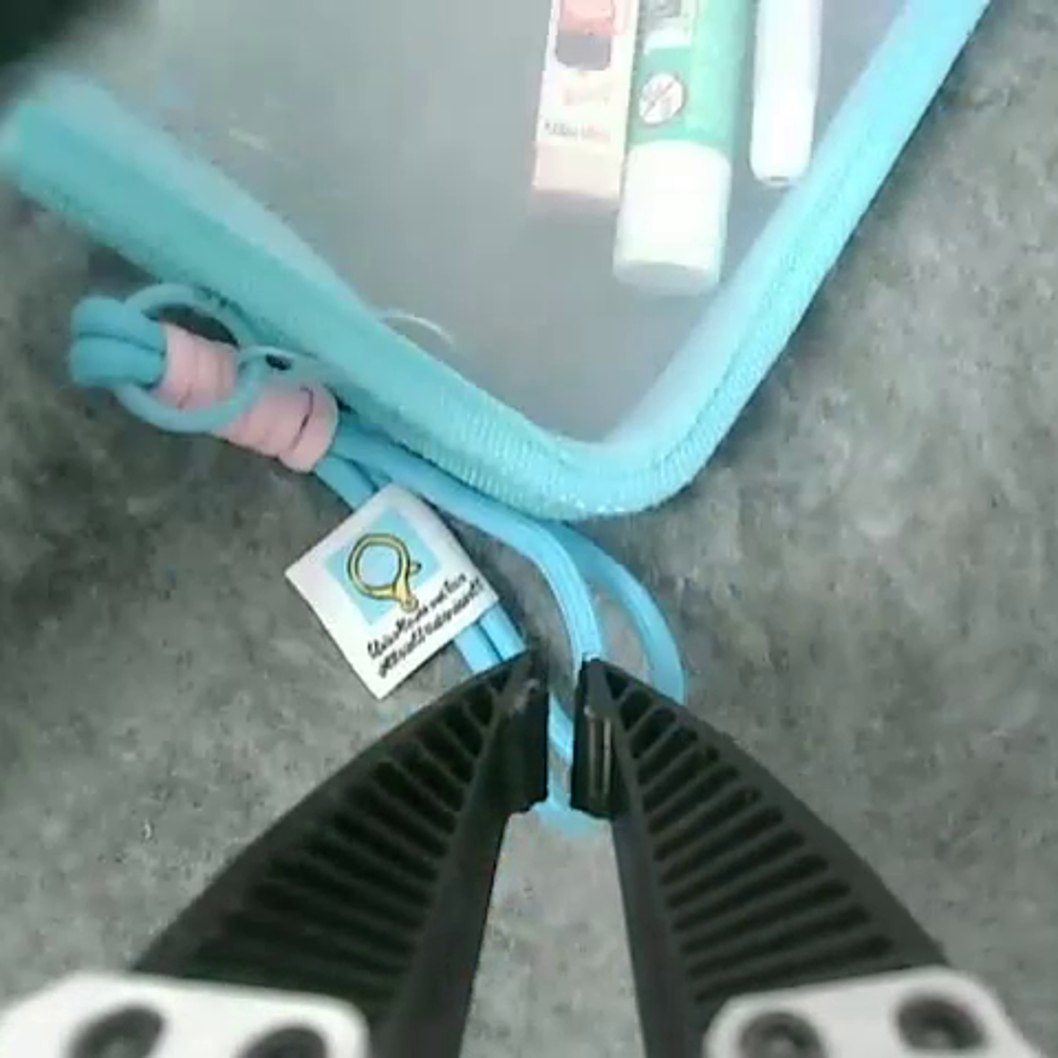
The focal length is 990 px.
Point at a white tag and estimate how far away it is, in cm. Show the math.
Location: (389, 583)
Endpoints: (339, 525), (440, 647)
Apparent size = √((440 − 339)² + (647 − 525)²) = 158 px
True size ≈ 2.9 cm
Distance = focal length × true size ÷ apparent size = 990 × 2.9 ÷ 158 = 18.2 cm
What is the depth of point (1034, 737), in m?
0.206
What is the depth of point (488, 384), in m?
0.190
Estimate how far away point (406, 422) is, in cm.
17.1
